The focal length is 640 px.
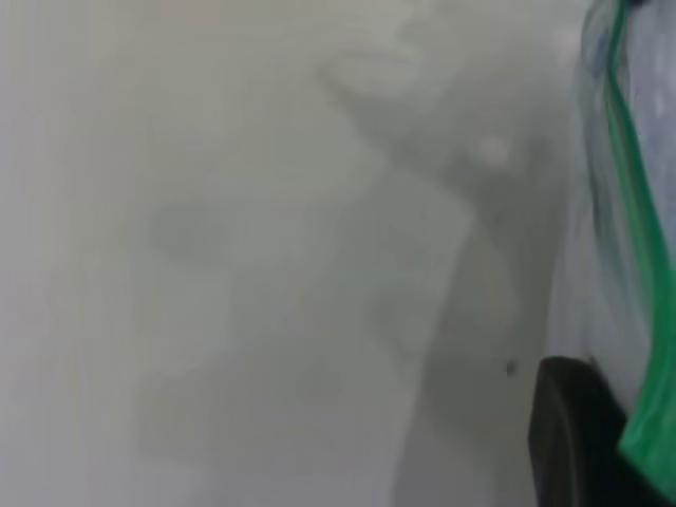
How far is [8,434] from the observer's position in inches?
9.53
